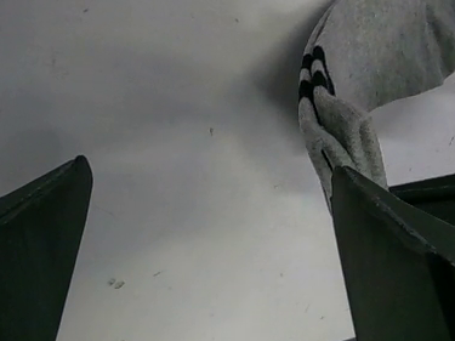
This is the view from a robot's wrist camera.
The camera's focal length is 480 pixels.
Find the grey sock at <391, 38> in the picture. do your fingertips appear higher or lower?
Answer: The fingertips are lower in the picture.
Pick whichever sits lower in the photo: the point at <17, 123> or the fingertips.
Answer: The fingertips are lower in the photo.
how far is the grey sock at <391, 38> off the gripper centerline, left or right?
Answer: My estimate is 94 mm right.
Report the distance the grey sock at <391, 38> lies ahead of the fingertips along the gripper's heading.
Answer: 119 mm forward.
